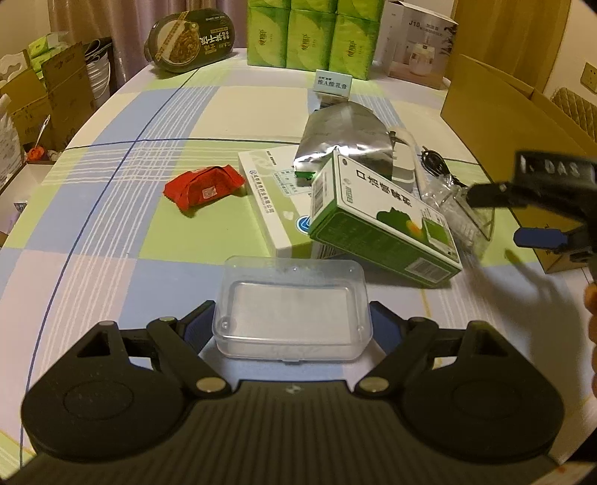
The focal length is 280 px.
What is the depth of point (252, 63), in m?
0.48
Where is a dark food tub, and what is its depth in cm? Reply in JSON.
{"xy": [192, 37], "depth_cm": 41.4}
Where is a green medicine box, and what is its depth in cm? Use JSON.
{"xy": [384, 220], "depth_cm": 15.3}
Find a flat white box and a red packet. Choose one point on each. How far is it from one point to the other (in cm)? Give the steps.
Flat white box: at (276, 194), depth ≈ 21.0 cm
Red packet: at (203, 185), depth ≈ 22.3 cm
Gap in the image plane ≈ 6.3 cm
Depth gap = 22.3 - 21.0 = 1.3 cm
Straight-line distance = √(gap in the image plane² + depth gap²) = √(6.3² + 1.3²) = 6.4 cm
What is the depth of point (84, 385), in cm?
4.8
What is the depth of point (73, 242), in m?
0.19
